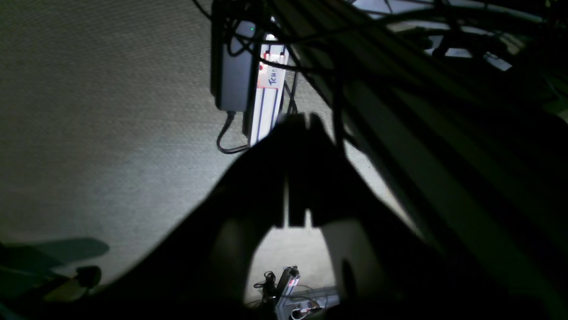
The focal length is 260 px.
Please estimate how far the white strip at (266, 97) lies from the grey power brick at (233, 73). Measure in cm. Around 8.7 cm.
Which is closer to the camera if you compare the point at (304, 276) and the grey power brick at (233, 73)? The grey power brick at (233, 73).
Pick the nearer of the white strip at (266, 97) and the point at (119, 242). The white strip at (266, 97).
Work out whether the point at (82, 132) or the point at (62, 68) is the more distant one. The point at (82, 132).
